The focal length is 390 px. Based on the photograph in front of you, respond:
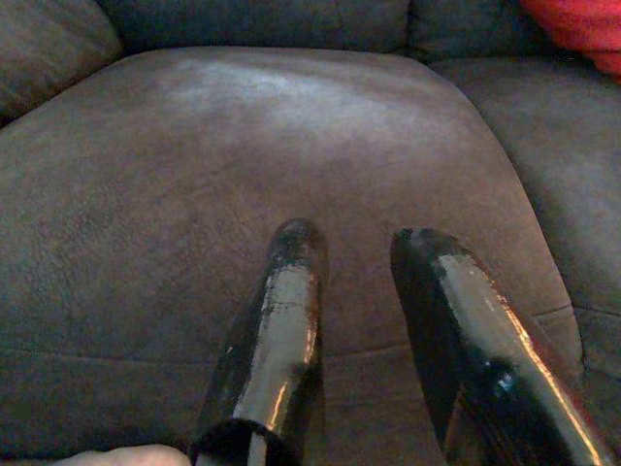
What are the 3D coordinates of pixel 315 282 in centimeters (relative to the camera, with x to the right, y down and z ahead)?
(0.1, 1.0, 6.8)

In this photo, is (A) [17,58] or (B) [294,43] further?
(B) [294,43]

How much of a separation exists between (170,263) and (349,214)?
0.121 m

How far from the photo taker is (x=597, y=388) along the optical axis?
26.9 centimetres

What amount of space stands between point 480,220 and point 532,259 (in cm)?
4.5

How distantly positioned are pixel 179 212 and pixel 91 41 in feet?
1.278

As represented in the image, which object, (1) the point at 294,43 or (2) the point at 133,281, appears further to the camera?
(1) the point at 294,43

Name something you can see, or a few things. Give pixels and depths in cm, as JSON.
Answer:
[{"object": "pillow", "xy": [588, 27], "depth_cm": 44.9}]

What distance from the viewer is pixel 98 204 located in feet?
0.864

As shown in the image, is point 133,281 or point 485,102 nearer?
point 133,281

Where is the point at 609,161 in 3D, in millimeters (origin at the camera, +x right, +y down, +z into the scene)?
(258, -54, 337)

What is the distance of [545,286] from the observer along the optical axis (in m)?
0.270

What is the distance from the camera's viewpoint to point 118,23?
1.855 feet

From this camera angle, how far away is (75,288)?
23.7cm

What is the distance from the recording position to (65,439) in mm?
268

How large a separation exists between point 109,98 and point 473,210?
0.337 meters

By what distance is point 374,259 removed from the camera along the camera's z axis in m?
0.257

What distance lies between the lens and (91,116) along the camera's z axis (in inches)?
13.48
